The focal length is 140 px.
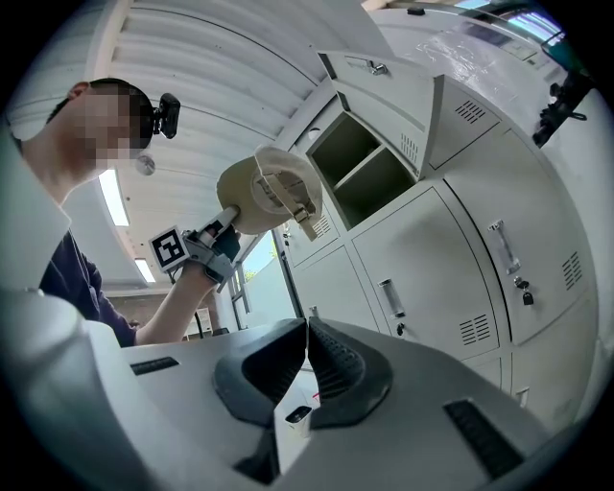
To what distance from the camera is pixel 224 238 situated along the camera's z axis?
29.3 centimetres

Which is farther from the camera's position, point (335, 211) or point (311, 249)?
point (311, 249)

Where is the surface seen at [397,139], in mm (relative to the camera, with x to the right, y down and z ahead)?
(234, -277, 293)

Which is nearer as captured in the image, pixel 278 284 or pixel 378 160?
pixel 378 160

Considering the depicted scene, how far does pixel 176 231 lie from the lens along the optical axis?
0.665 ft

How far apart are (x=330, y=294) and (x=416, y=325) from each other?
0.278m

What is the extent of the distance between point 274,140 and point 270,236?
1376mm

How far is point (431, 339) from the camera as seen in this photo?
0.829ft

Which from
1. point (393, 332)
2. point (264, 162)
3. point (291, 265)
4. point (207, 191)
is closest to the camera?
point (264, 162)

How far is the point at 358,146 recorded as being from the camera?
1.979ft

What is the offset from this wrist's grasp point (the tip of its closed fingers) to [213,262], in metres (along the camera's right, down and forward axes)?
(-0.171, -0.022, 0.138)

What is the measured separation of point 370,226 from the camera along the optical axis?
1.278 ft

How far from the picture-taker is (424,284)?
0.284 meters

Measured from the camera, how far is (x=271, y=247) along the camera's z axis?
2244mm

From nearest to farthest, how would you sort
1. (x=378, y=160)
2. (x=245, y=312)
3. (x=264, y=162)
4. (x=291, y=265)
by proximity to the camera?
(x=264, y=162), (x=378, y=160), (x=291, y=265), (x=245, y=312)

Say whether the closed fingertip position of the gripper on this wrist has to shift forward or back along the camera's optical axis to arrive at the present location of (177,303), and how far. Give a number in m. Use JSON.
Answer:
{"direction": "forward", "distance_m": 0.090}

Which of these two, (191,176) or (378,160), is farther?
(191,176)

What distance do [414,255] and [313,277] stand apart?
0.350 meters

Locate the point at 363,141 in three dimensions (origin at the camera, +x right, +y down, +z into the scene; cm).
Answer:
(26.4, -50.0, 58.3)

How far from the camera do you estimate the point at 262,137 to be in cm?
133.1

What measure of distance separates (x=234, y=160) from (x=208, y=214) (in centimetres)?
101.0

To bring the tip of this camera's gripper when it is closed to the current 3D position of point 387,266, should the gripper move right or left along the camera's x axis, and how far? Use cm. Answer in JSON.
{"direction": "right", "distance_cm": 21.6}

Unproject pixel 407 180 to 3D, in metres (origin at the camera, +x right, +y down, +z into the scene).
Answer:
(0.497, -0.326, 0.609)

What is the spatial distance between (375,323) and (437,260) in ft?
0.777

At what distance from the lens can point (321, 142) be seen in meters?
0.550

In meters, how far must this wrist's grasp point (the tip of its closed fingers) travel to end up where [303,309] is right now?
0.513

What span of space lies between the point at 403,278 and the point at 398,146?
355 mm
